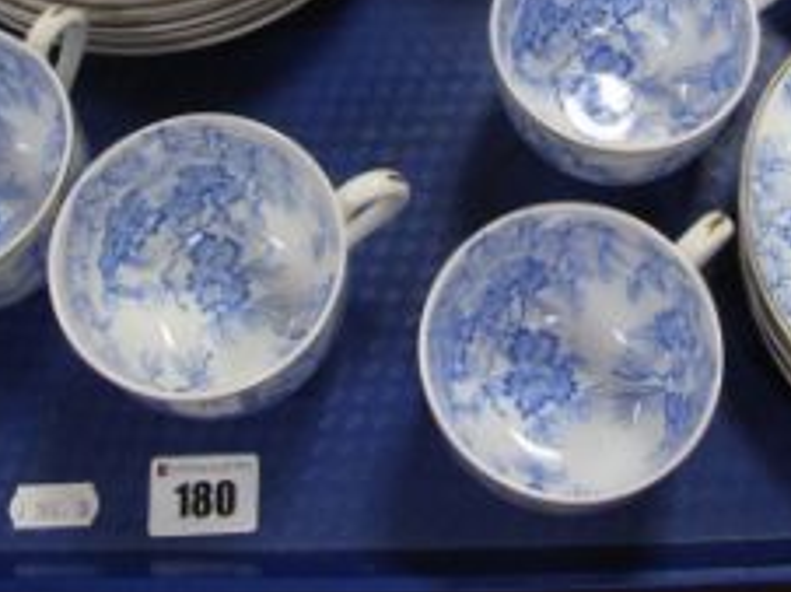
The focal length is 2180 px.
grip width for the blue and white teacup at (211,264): 11 centimeters.
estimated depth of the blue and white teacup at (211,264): 64 centimeters.
